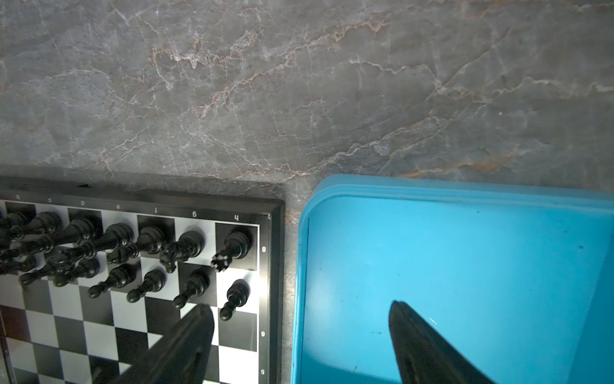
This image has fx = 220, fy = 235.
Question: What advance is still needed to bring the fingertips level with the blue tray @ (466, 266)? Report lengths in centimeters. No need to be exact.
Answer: 4

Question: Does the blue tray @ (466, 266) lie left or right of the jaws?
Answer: right

